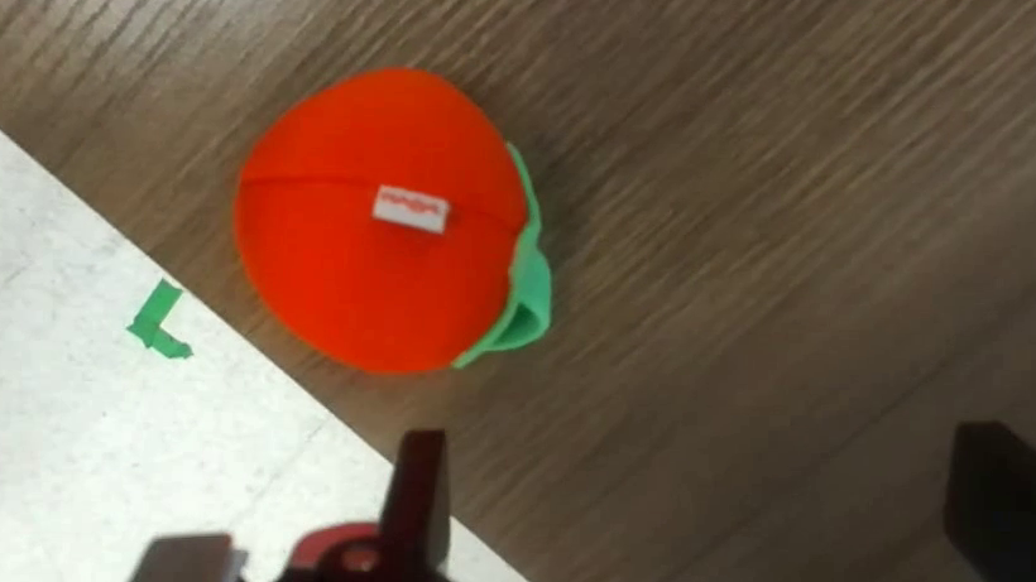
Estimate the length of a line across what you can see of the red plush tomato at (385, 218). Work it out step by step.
True size ≈ 5.1 cm
Opposite edges: (340, 82), (436, 369)
Size in the image = sqrt((436 - 340)^2 + (369 - 82)^2) = 303 px
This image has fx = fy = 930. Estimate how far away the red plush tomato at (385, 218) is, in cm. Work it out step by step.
Distance = focal length * true size / size in the image = 930 * 5.1 / 303 = 15.7 cm
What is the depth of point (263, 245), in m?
0.153
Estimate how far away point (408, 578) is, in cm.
10.9
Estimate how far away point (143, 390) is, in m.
0.982
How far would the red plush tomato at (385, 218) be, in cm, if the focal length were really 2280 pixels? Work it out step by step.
Distance = focal length * true size / size in the image = 2280 * 5.1 / 303 = 38.4 cm
